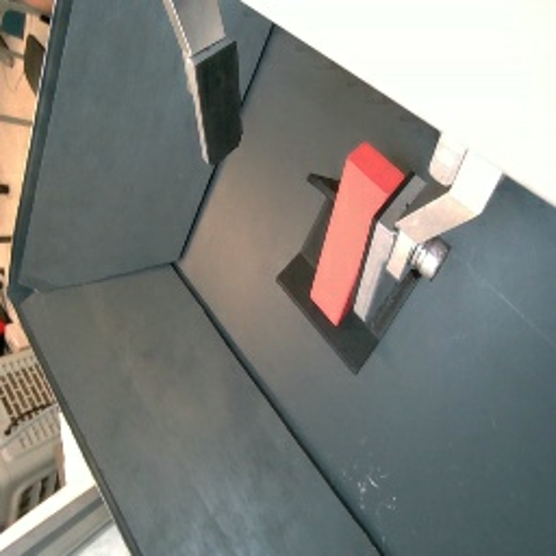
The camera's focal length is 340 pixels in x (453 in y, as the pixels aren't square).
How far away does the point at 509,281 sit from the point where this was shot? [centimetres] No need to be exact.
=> 31 centimetres
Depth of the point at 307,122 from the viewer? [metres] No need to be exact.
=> 0.40 metres
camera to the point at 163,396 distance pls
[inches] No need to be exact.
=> 18 inches
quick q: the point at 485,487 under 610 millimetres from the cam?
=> yes
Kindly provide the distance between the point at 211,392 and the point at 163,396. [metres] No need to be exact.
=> 0.06 metres
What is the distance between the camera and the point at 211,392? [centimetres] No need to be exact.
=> 45 centimetres
